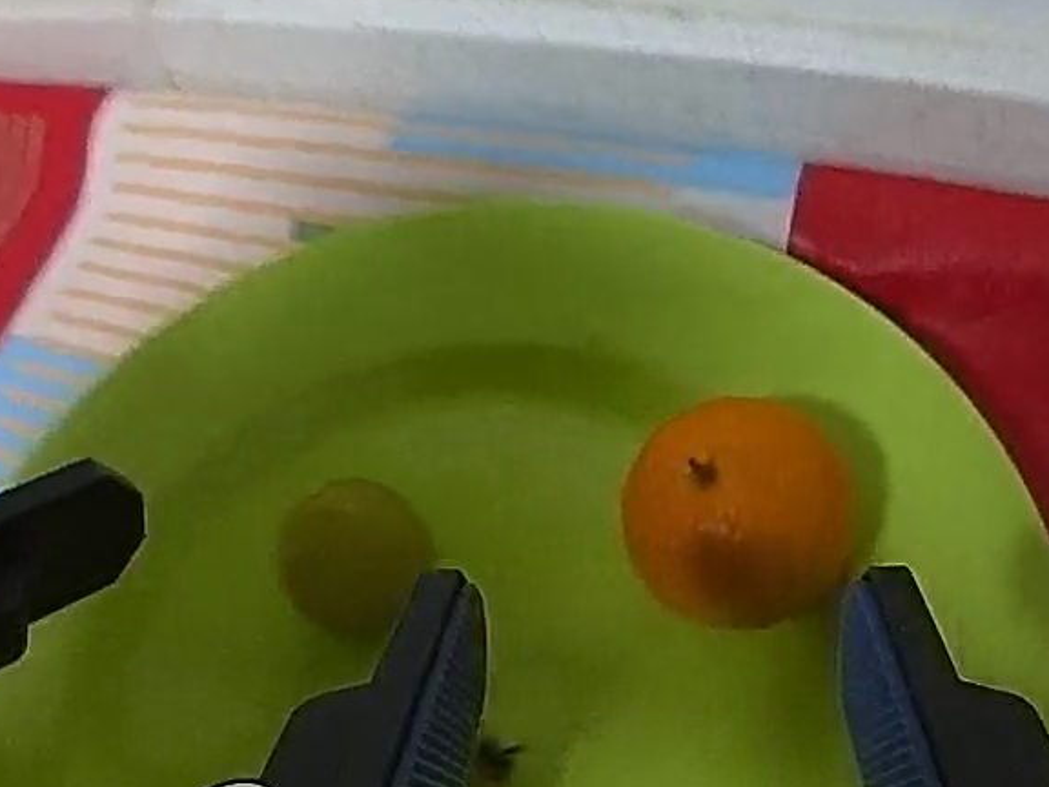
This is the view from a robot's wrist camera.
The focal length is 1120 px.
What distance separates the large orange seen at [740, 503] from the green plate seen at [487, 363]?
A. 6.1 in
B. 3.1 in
B
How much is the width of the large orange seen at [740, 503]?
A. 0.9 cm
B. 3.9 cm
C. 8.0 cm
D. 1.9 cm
B
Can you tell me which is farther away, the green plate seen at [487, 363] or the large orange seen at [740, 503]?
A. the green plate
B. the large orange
A
